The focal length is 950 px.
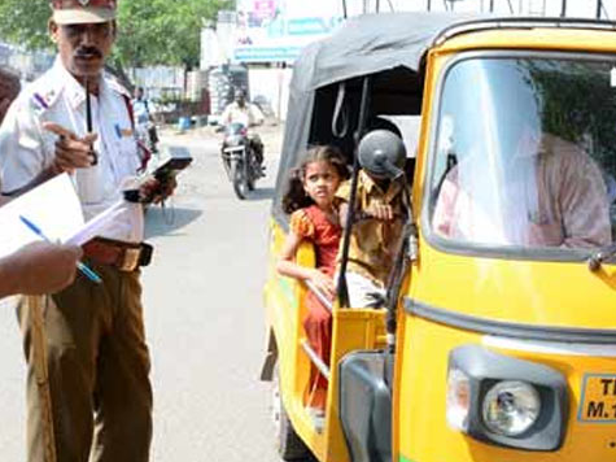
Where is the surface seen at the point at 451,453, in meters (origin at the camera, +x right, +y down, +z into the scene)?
(0.42, 0.65, 2.78)

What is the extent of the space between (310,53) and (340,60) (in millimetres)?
850

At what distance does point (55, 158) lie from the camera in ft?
10.6

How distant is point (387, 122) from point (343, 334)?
2.03 meters

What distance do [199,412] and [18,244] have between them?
356cm

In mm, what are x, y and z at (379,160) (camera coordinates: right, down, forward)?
(226, -225, 3042)

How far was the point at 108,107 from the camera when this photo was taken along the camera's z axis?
144 inches

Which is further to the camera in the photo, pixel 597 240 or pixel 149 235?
pixel 149 235

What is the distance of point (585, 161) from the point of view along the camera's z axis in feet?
10.2

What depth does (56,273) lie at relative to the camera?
2084 millimetres

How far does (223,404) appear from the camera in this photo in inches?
223

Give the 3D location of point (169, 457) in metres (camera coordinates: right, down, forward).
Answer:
(-0.71, 1.15, 4.85)

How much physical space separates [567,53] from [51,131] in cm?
174

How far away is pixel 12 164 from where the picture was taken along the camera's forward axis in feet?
10.8

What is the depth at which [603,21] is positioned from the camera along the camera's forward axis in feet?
11.3

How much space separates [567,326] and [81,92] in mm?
1934

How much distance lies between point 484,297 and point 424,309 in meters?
0.24

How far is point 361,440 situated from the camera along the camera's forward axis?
3.39 m

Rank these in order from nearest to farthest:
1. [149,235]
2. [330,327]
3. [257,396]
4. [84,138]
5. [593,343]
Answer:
1. [593,343]
2. [84,138]
3. [330,327]
4. [257,396]
5. [149,235]

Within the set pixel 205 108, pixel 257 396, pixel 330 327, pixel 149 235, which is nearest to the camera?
pixel 330 327

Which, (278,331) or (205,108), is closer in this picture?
(278,331)

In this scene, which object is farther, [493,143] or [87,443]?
[87,443]

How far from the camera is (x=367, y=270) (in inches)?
170
